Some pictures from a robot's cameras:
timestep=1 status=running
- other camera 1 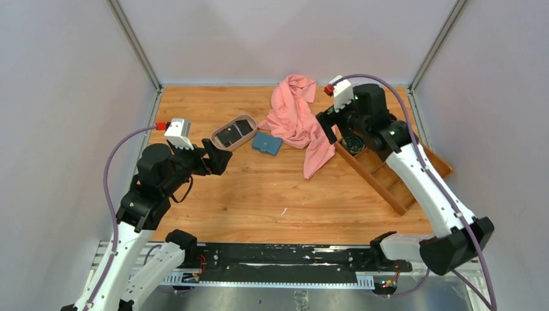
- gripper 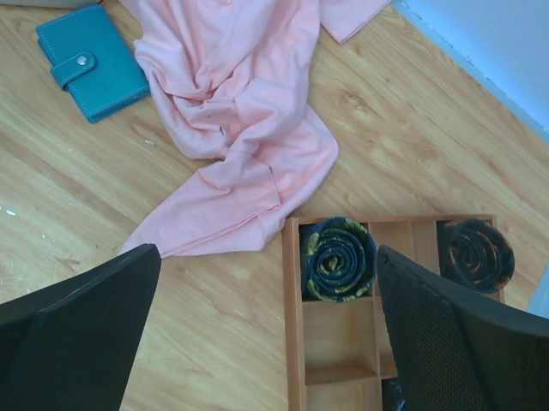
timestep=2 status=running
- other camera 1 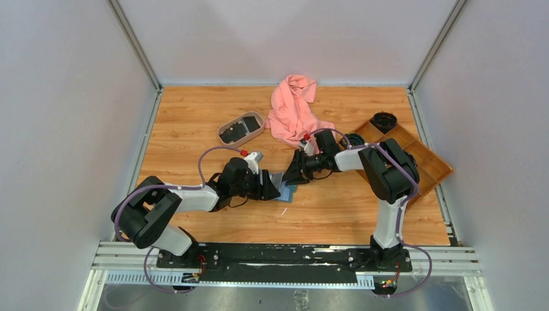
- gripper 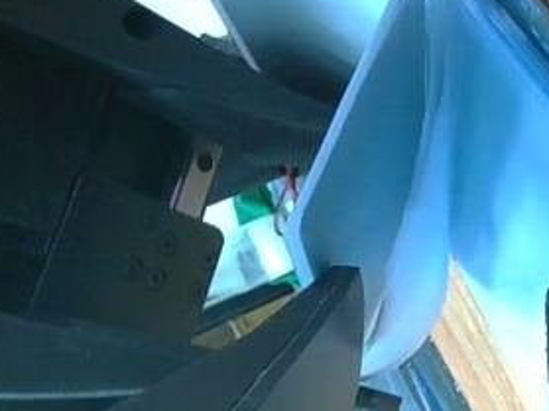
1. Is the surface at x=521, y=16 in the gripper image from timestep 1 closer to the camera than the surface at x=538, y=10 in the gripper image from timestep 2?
no
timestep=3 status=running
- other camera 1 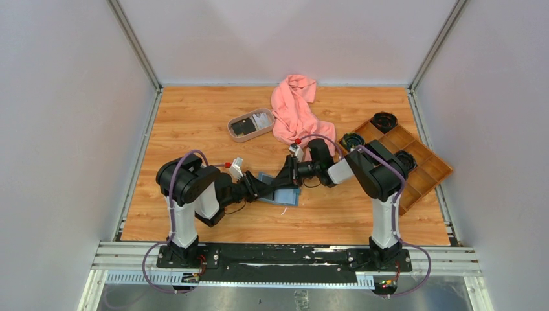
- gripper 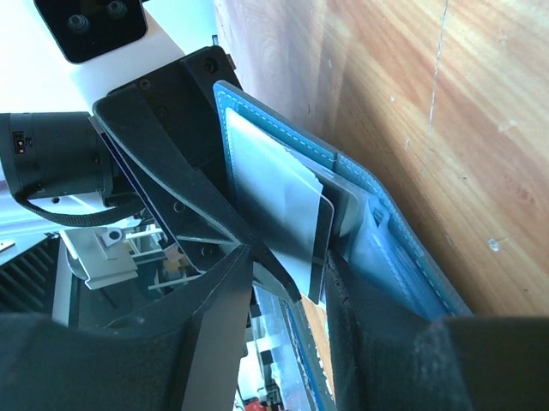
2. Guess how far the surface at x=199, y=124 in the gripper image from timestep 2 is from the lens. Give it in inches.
about 9.4 inches
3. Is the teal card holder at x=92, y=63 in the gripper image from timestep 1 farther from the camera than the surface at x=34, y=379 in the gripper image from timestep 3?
yes
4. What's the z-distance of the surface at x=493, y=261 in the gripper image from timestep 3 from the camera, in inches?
about 3.1 inches
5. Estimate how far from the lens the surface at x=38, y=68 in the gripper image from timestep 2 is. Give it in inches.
about 8.8 inches
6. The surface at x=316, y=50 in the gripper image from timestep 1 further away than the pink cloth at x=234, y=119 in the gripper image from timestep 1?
yes
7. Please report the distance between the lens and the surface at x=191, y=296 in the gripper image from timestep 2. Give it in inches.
about 9.9 inches
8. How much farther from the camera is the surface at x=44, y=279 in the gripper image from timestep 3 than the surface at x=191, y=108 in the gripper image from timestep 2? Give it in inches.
152.0 inches
